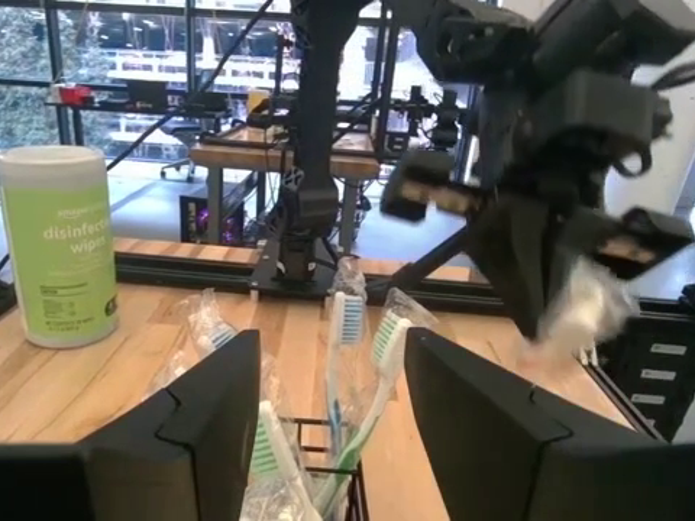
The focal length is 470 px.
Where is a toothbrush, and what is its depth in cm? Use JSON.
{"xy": [271, 456], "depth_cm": 25.2}
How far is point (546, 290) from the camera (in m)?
0.263
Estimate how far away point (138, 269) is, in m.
0.719
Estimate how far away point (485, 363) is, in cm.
8.4
